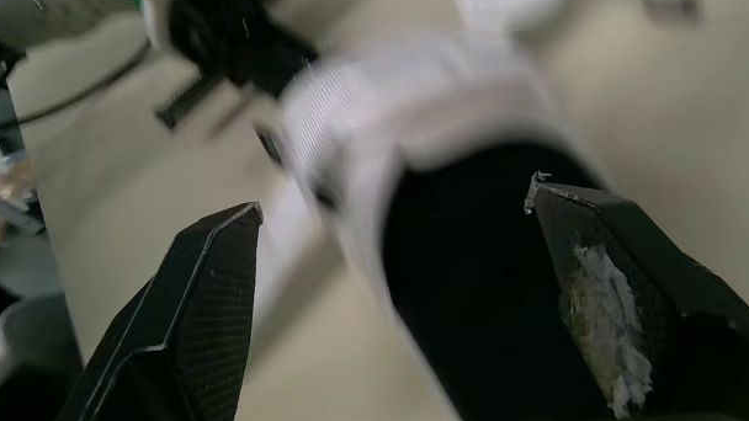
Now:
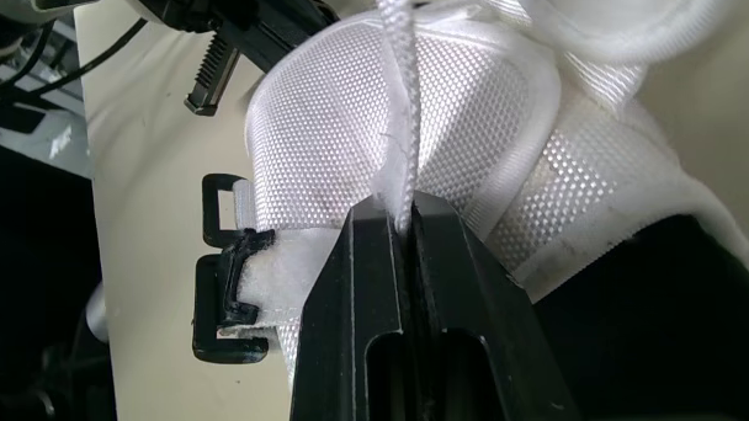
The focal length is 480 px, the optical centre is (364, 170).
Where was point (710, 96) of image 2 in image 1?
[570, 116]
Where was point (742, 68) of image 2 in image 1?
[585, 102]
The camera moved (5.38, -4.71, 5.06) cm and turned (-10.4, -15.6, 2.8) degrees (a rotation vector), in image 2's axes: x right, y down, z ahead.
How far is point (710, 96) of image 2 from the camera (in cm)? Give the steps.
Match in image 1: (570, 116)
Lens distortion: small
With the camera's turn undone = (570, 116) rotated by (10.4, 15.6, -2.8) degrees = (759, -11)
Disparity in y = -11 - 96 = -107 px
Pixels from centre = -11 - 170 = -181 px
Depth = (focal length × move down - pixels from centre × move ahead) / disparity = (480 × (-4.71) - (-181) × 5.06) / (-107) = (-2260.8 - (-915.86)) / (-107) = -1344.94 / (-107) = 12.6 cm
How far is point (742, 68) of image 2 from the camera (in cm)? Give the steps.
Match in image 1: (585, 102)
Lens distortion: too large to triangulate
Depth by eye ≈ 12.5 cm
